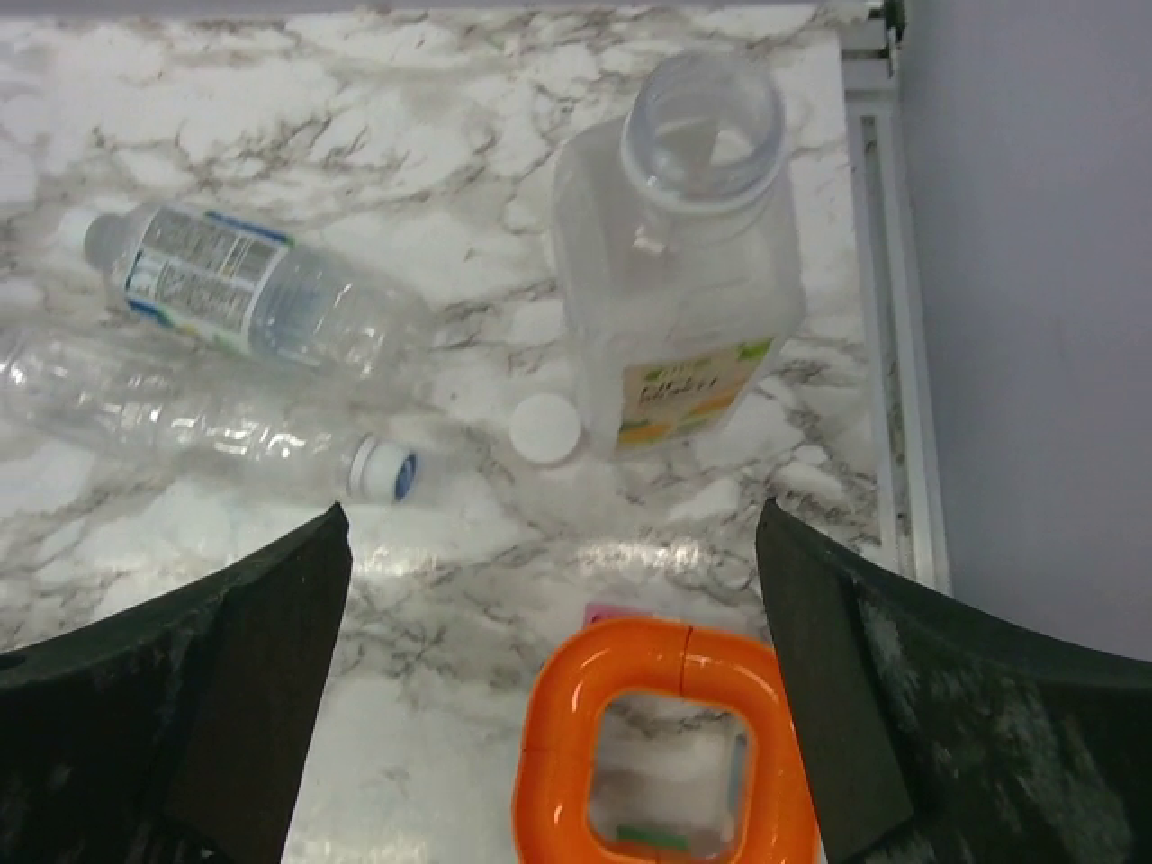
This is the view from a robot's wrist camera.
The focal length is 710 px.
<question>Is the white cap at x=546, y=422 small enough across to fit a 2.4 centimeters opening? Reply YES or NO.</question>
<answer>NO</answer>
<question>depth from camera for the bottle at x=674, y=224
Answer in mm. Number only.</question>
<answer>183</answer>
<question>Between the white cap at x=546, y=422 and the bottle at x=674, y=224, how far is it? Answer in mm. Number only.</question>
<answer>201</answer>
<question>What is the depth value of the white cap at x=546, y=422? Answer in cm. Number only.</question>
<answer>37.4</answer>
